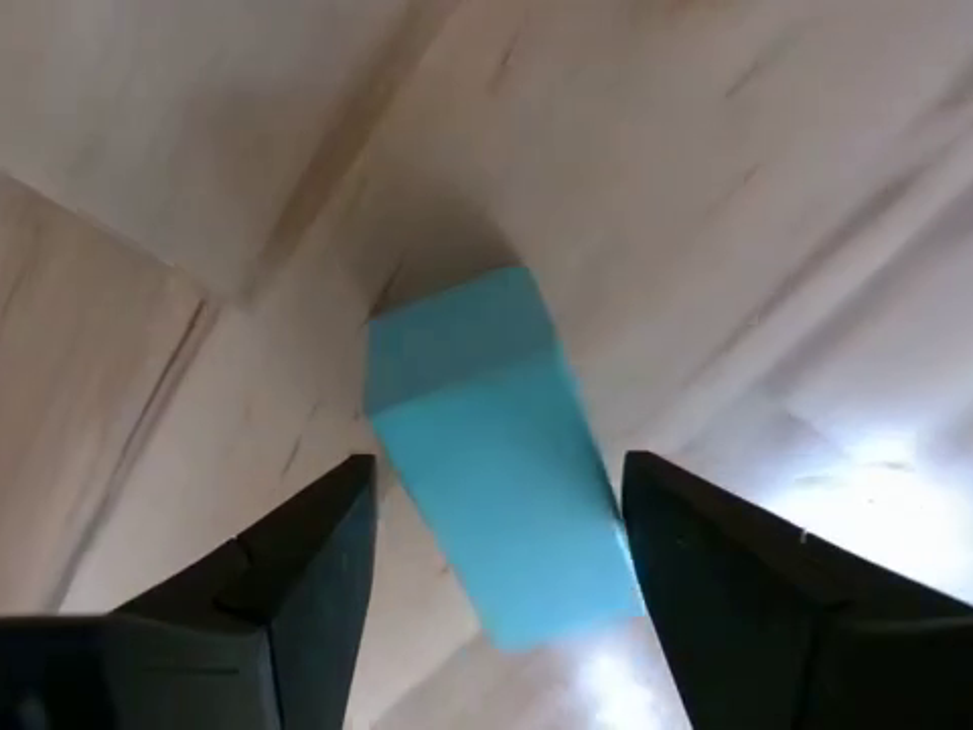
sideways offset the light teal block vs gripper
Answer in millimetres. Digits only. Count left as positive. 4
